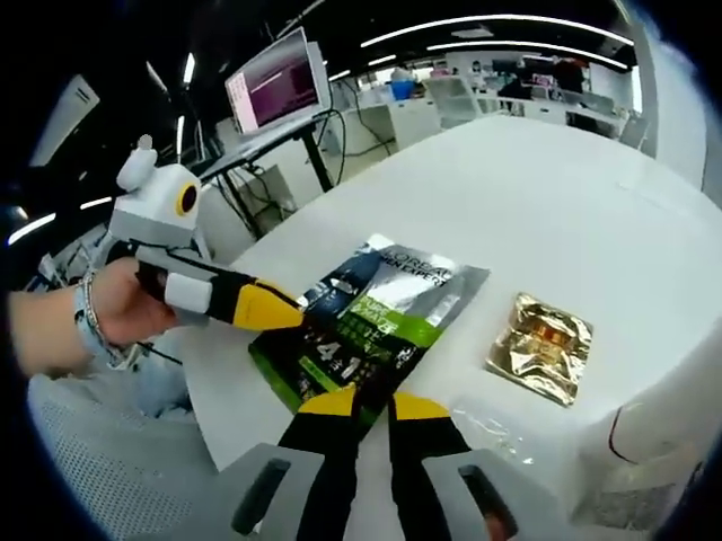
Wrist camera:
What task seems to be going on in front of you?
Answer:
Two hand-held grippers seem to be handling a packet on the table.
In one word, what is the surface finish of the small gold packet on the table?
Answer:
Shiny
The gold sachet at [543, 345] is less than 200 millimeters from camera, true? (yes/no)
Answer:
Yes.
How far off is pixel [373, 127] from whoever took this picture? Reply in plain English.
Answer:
Pixel [373, 127] is at a depth of 2777 millimeters.
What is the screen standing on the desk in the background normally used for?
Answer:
It is normally used to display images and text from a computer.
